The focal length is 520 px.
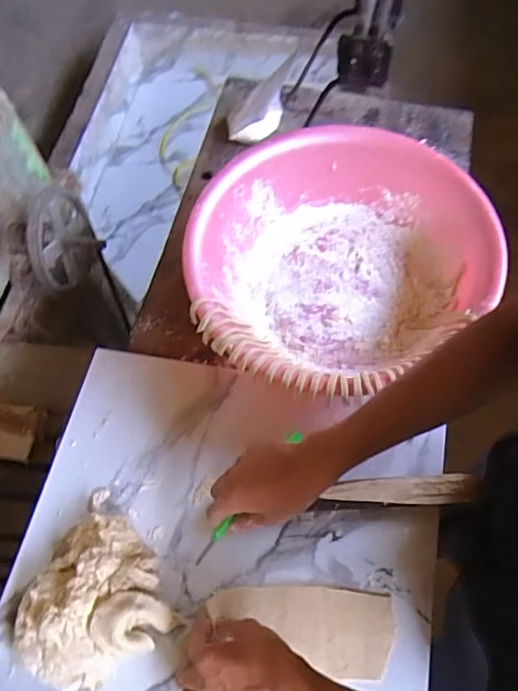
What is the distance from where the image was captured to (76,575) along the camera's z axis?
22.38 inches

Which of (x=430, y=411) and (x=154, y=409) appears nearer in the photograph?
(x=430, y=411)

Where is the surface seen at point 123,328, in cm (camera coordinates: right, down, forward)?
(-31.8, -3.7, 129.6)

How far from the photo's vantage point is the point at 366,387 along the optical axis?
58.6 centimetres

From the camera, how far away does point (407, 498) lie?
595mm

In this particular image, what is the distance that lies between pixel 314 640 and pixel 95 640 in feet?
0.76

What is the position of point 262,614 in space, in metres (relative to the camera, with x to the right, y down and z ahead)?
(0.005, 0.308, 0.577)

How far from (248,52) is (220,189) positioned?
1.74 m

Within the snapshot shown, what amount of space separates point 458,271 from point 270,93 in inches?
19.14

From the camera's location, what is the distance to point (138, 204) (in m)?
2.00

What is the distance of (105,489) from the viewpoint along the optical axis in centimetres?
67.1

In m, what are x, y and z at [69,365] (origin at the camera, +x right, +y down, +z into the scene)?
(-0.363, 0.042, 1.066)

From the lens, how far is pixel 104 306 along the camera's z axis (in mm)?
1263

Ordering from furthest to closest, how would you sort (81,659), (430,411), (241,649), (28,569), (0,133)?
(0,133), (28,569), (81,659), (241,649), (430,411)

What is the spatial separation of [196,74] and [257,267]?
1809 millimetres

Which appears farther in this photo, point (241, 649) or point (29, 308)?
point (29, 308)

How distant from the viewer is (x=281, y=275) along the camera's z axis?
0.79 m

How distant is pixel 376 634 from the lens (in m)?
0.55

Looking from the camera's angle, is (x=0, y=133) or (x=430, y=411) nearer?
(x=430, y=411)

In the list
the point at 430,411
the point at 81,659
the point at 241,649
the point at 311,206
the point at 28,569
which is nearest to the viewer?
the point at 430,411

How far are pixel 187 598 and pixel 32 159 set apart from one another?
891mm

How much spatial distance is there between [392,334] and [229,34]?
73.70 inches

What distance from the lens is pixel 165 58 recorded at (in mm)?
2258
